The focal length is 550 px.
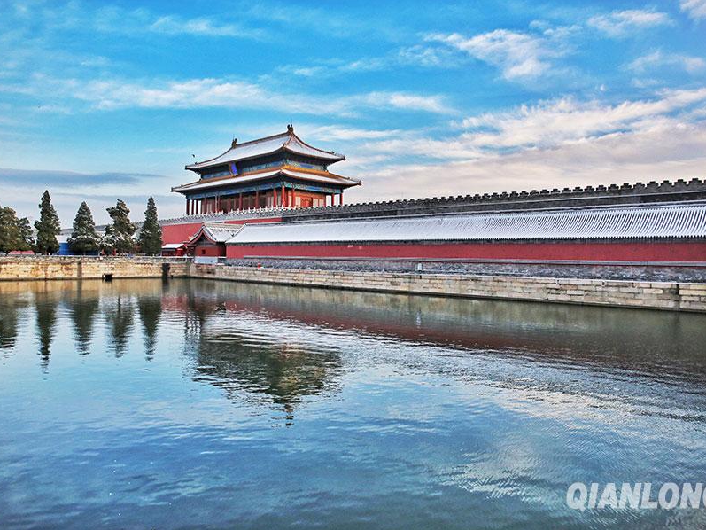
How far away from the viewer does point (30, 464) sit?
762 centimetres

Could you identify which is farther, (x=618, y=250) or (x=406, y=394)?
(x=618, y=250)

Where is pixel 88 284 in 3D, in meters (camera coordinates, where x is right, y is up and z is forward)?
(-19.34, -1.45, 39.83)

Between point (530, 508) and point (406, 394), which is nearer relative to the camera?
point (530, 508)

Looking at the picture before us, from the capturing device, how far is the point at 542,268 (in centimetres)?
2952

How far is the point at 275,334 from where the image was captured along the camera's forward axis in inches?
729

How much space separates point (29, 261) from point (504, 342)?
1552 inches

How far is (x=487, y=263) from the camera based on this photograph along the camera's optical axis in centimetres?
3166

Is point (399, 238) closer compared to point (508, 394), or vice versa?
point (508, 394)

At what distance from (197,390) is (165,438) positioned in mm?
2785

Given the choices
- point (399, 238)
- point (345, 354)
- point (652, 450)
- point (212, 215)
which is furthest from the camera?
point (212, 215)

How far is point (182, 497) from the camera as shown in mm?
6730

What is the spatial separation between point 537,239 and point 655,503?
79.3 feet

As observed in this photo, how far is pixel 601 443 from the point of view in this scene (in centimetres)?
867

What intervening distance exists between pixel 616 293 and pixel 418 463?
20.1m

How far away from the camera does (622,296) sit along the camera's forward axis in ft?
80.5

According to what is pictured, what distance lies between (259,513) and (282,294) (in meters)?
26.7

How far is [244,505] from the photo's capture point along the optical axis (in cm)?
659

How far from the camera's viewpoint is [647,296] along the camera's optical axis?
2384cm

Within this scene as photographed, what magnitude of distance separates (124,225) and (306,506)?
55096mm

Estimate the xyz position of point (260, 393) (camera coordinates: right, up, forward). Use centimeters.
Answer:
(-188, -263, 1118)

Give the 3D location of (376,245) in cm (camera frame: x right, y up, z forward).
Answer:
(157, 131, 3781)

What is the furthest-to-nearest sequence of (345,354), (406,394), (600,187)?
(600,187) > (345,354) > (406,394)
